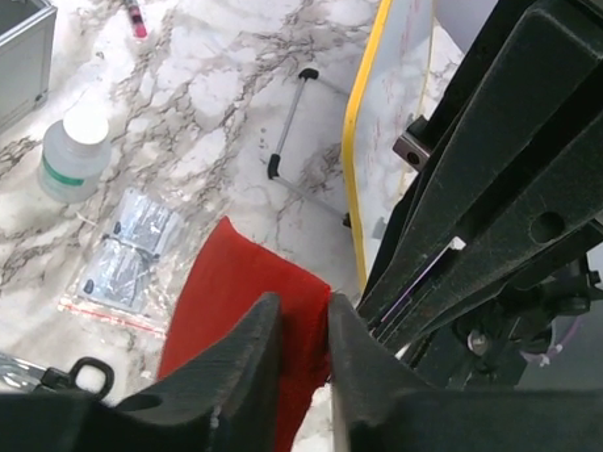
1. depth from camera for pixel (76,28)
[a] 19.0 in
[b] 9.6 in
a
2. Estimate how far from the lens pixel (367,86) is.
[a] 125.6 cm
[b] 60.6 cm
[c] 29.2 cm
c
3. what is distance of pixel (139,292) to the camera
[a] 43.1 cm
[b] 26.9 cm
a
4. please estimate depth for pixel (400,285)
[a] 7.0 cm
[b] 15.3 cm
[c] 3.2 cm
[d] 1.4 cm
b
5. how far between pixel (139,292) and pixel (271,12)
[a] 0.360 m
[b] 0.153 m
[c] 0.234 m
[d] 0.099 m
a
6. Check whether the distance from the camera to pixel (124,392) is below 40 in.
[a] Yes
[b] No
a
